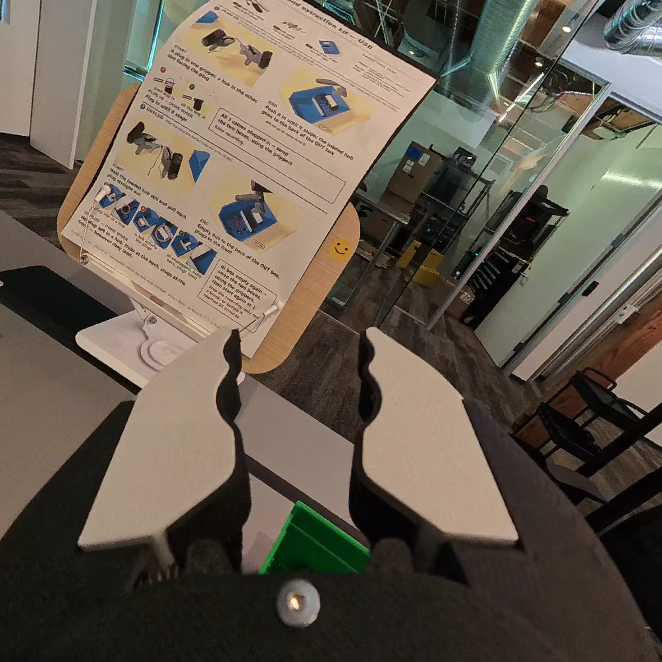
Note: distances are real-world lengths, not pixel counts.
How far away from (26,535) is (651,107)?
14.163 ft

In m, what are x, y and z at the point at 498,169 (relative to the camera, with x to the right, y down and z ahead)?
(1.600, -1.543, 3.785)

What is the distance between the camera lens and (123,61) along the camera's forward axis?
9.500 feet

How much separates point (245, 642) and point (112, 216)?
499mm

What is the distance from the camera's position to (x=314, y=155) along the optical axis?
0.421 m

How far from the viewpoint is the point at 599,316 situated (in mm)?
4085

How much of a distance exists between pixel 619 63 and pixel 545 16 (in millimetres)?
1411

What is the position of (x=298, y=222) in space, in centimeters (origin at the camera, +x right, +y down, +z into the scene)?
(-4.0, -12.0, 41.9)

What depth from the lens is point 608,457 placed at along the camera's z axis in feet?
5.200

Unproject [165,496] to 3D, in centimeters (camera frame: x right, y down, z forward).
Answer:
(-3.2, 3.2, 6.5)

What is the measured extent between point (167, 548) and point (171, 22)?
193.34 inches

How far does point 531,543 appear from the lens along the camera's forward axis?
0.062m

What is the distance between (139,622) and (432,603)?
40 millimetres

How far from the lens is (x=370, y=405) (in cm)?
9.6

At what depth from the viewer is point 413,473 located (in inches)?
2.89

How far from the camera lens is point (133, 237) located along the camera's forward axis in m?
0.430

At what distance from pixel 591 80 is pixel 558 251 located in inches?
61.48

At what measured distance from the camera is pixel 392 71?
47.9cm
